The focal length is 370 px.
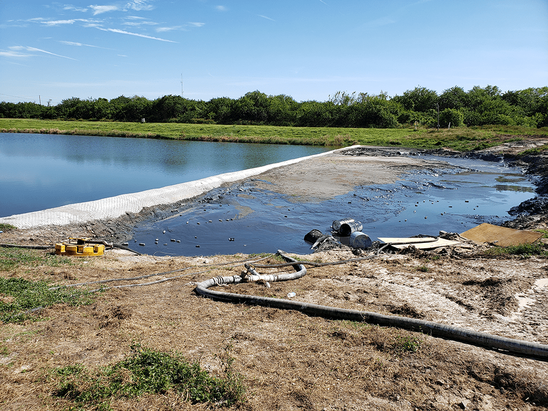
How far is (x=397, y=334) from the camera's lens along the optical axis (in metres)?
4.02

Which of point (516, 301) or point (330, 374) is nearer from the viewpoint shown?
point (330, 374)

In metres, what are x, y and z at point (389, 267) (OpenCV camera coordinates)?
(2.13, 1.14, 6.78)

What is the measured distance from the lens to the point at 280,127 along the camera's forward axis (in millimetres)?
58969

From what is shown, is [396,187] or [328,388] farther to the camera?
[396,187]

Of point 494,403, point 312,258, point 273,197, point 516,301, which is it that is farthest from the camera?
point 273,197

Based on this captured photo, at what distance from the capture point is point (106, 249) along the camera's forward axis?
25.5 feet

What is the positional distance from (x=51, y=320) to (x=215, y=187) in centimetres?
1223

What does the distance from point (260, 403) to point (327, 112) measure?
63.6 m

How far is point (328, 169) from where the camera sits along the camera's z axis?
75.3ft

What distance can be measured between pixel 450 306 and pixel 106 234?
7.86m

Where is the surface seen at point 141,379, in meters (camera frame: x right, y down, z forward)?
(-1.11, 1.46, 3.09)

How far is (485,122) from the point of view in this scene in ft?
188

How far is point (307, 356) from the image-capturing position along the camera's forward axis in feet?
12.1

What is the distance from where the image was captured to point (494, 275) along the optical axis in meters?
5.97

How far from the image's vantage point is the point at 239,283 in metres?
5.76

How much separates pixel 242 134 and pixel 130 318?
44.6 meters

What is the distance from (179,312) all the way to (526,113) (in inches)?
2983

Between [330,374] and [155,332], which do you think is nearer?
[330,374]

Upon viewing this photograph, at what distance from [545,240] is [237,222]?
7.68 m

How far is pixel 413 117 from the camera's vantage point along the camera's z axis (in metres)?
61.4

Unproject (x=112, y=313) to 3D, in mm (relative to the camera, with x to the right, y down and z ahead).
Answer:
(-1924, 1288, 4383)

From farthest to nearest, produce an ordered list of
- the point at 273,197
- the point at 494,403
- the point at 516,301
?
the point at 273,197 > the point at 516,301 > the point at 494,403
